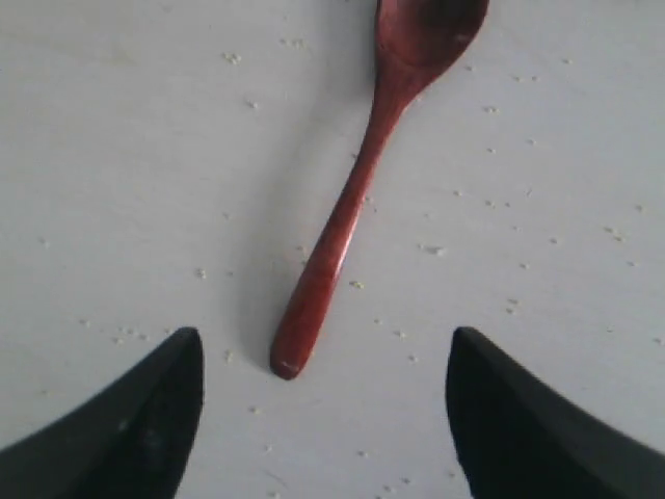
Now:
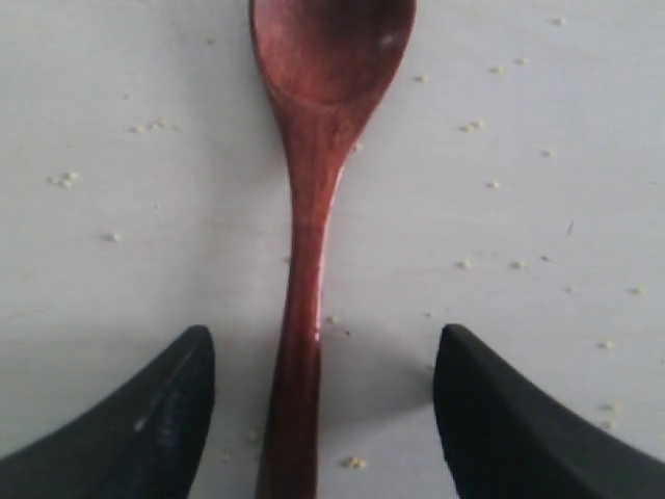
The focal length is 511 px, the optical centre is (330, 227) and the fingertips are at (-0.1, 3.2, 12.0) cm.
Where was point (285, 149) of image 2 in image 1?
[375, 85]
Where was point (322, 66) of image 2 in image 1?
[413, 40]
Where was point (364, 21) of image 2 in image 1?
[447, 20]
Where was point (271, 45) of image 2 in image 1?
[387, 17]
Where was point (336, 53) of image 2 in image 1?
[424, 35]
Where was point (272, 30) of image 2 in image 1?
[390, 8]
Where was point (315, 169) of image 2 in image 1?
[390, 103]
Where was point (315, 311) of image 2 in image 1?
[364, 191]
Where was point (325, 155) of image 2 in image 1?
[399, 97]
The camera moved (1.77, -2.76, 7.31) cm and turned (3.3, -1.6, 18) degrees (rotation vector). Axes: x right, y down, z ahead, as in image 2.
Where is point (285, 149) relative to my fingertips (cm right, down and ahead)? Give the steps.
In image 1: (375, 85)
Lens distortion: small
Without the rotation = (375, 85) rotated by (-3.3, 1.6, -18) degrees = (347, 107)
Disparity in x = 347 - 285 = 62 px
Pixels from centre = 347 - 330 = 17 px
Depth = (focal length · move right - pixels from centre · move ahead) / disparity = (511 · 1.77 - 17 · 7.31) / 62 = (904.47 - 124.27) / 62 = 780.2 / 62 = 12.6 cm
Right of the camera = (x - centre x) · depth / focal length = (285 - 330) · 12.6 / 511 = -1.1 cm
Down from the camera = (y - centre y) · depth / focal length = (149 - 227) · 12.6 / 511 = -1.9 cm
From the fingertips = (right, down, depth) - fingertips = (-1.1, -1.9, 12.6) - (-0.1, 3.2, 12.0) = (-1.0, -5.1, 0.6) cm
Between the fingers? no
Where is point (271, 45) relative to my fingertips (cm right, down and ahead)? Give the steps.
In image 1: (387, 17)
Lens distortion: small
Without the rotation = (387, 17) rotated by (-3.3, 1.6, -18) degrees = (338, 41)
Disparity in x = 338 - 271 = 67 px
Pixels from centre = 338 - 330 = 8 px
Depth = (focal length · move right - pixels from centre · move ahead) / disparity = (511 · 1.77 - 8 · 7.31) / 67 = (904.47 - 58.48) / 67 = 845.99 / 67 = 12.6 cm
Right of the camera = (x - centre x) · depth / focal length = (271 - 330) · 12.6 / 511 = -1.5 cm
Down from the camera = (y - centre y) · depth / focal length = (45 - 227) · 12.6 / 511 = -4.5 cm
From the fingertips = (right, down, depth) - fingertips = (-1.5, -4.5, 12.6) - (-0.1, 3.2, 12.0) = (-1.4, -7.7, 0.6) cm
Between the fingers? no
